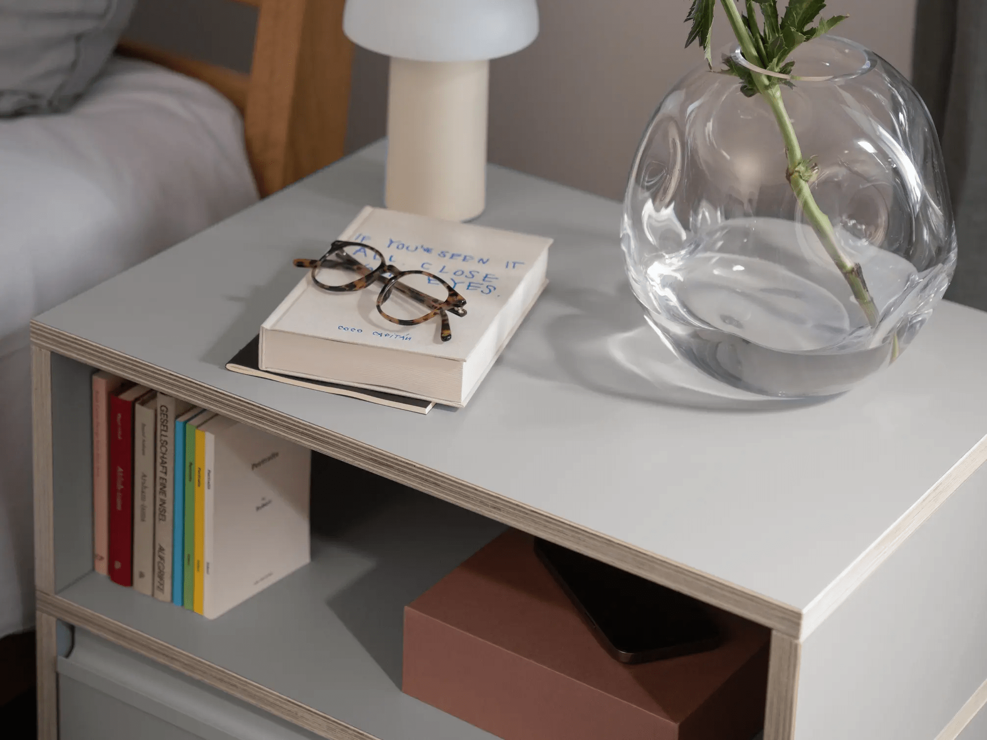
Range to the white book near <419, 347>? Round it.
roughly 1.2 meters

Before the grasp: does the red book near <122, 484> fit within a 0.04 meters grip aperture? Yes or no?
yes

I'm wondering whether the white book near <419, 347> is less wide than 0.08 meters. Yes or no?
no

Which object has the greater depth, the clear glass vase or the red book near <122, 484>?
the red book

